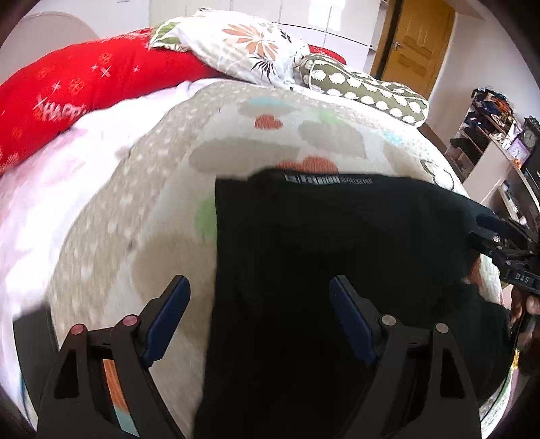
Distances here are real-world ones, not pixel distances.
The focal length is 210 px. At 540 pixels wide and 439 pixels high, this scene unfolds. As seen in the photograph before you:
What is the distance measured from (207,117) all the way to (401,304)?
37.5 cm

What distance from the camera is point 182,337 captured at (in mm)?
137

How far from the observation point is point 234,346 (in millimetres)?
132

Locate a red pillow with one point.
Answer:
[84, 91]

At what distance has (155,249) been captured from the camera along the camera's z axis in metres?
0.18

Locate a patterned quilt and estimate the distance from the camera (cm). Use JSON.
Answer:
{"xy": [152, 203], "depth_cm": 21.1}

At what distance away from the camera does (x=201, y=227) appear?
0.20 m

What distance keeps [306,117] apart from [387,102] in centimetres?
33.1

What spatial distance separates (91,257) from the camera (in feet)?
0.53

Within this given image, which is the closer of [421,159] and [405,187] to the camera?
[405,187]

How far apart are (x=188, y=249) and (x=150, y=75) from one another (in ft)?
1.57

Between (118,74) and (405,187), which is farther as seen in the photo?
(118,74)

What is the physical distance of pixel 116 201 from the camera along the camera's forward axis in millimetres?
205

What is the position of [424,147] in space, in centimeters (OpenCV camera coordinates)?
(42.8, -19.0, 39.0)

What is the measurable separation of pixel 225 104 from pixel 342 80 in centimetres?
33.3

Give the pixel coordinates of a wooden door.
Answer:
(419, 44)

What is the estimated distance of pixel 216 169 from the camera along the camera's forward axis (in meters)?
0.25

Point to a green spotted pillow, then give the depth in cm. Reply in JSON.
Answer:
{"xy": [365, 91], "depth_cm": 44.0}

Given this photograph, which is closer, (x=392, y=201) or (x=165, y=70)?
(x=392, y=201)

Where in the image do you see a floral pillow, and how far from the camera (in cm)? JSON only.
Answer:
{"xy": [243, 44], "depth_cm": 38.1}

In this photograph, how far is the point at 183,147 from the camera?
27.2 cm

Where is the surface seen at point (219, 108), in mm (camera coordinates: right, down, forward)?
(-73, -206, 338)
